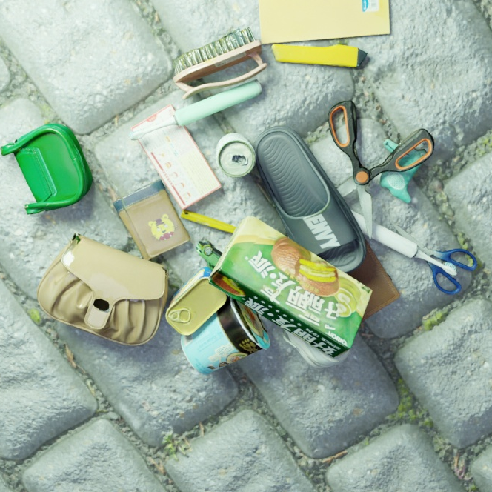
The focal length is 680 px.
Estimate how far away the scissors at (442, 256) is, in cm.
116.1
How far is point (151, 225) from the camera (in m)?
1.10
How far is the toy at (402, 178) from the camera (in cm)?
112.0
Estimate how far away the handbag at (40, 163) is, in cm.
107.6
